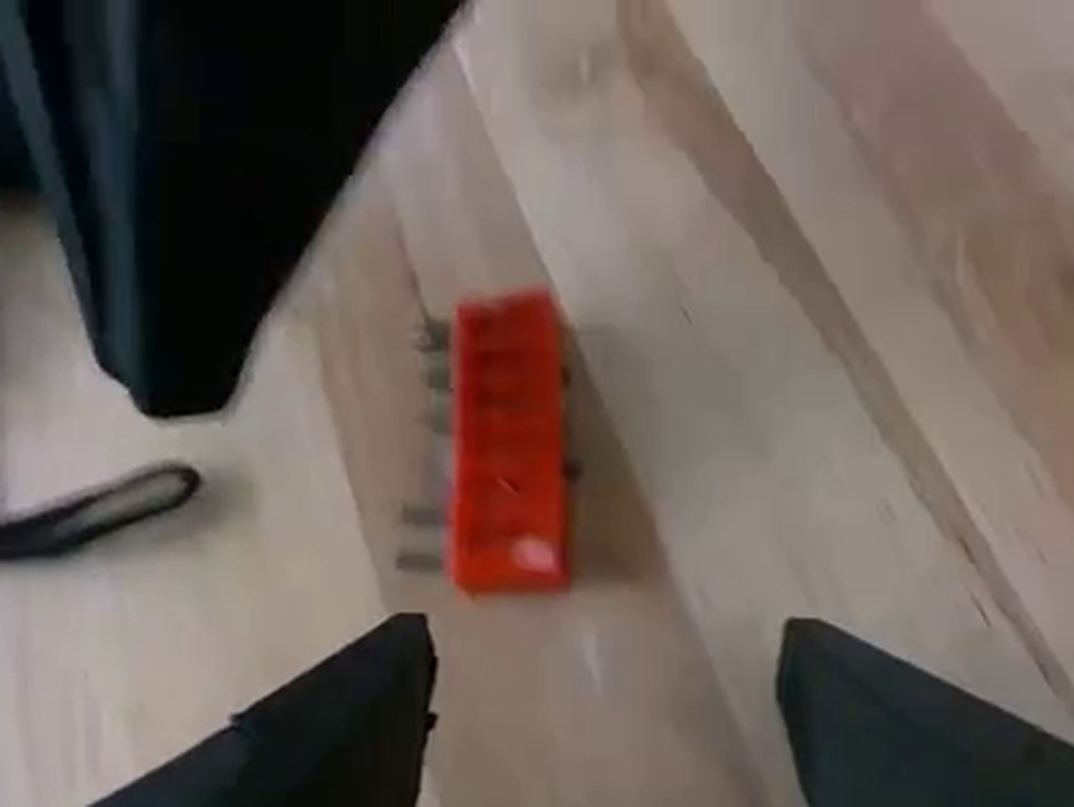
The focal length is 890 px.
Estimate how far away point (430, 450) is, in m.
0.146
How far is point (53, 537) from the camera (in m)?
0.150
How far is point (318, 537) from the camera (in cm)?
14.3
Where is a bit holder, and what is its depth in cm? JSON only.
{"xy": [506, 447], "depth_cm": 13.5}
